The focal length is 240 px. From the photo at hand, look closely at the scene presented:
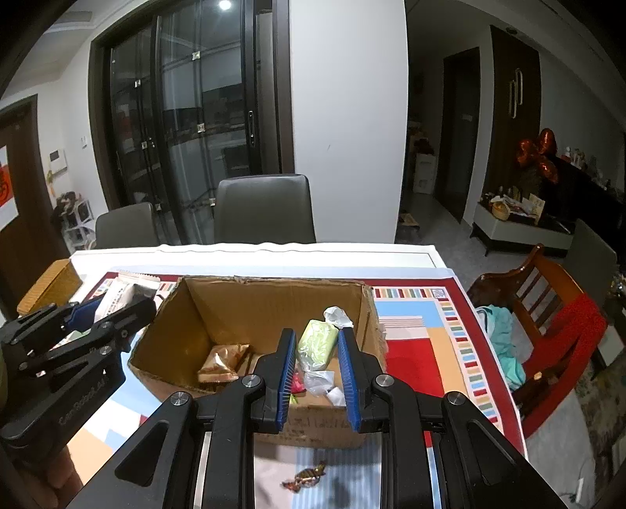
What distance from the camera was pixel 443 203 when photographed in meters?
2.888

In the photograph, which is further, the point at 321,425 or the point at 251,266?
the point at 251,266

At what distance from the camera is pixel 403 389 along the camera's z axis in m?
0.069

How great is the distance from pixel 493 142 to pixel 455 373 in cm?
231.9

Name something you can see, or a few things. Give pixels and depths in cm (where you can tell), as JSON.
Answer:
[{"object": "brown twisted candy", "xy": [305, 478]}, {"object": "cardboard box", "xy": [274, 309], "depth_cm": 29.2}, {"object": "gold foil packet", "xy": [223, 362], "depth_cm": 28.7}, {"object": "green wrapped sweet", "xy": [318, 344], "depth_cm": 11.7}]

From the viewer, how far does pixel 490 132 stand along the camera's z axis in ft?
5.057

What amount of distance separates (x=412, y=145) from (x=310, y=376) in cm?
363.7

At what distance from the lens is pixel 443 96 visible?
7.185 feet

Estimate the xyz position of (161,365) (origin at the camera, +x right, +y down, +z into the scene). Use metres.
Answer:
(-0.174, 0.107, 0.214)

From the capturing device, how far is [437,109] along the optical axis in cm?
247.2

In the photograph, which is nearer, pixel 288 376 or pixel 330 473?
pixel 288 376

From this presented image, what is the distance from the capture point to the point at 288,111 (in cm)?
103.7

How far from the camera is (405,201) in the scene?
2892mm

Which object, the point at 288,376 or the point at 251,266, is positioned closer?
the point at 288,376

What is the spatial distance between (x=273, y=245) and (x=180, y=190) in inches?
50.05

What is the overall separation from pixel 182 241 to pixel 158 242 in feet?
3.273

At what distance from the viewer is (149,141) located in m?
1.210

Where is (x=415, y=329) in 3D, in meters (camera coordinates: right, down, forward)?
(0.171, 0.104, 0.386)
